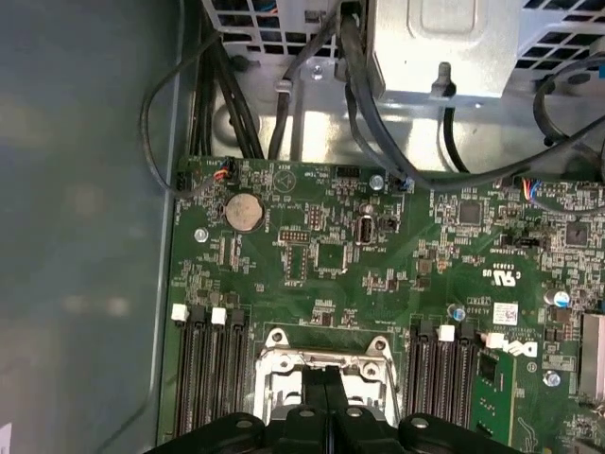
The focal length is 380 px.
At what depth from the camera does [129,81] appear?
156 millimetres

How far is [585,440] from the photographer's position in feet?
0.645

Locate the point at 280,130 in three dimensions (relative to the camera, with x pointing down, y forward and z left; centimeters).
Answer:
(-6.0, 22.2, 1.2)

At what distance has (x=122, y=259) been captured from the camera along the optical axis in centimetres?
16.2

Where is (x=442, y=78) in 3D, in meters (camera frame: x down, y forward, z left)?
(-0.051, 0.125, -0.048)

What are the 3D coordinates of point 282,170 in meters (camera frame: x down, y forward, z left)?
(-0.033, 0.208, 0.010)

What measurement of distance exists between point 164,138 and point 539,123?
19.5cm

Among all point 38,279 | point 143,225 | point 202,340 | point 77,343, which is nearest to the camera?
point 38,279

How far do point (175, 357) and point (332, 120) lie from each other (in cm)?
16.1

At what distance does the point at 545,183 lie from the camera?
203mm

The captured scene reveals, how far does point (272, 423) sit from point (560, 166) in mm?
211

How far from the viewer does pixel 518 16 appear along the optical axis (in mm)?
124

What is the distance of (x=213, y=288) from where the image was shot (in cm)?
20.7

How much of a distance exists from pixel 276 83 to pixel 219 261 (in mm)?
109

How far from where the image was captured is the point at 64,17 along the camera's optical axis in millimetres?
114

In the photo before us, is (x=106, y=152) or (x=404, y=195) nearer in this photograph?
(x=106, y=152)

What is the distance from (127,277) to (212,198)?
64mm

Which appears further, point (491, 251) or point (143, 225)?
point (491, 251)

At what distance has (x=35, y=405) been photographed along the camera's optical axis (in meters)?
0.114

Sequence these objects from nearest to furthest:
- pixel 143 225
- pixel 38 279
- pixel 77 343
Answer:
1. pixel 38 279
2. pixel 77 343
3. pixel 143 225

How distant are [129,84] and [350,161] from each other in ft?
0.397

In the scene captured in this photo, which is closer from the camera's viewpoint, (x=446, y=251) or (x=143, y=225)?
(x=143, y=225)

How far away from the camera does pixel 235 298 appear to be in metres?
0.206
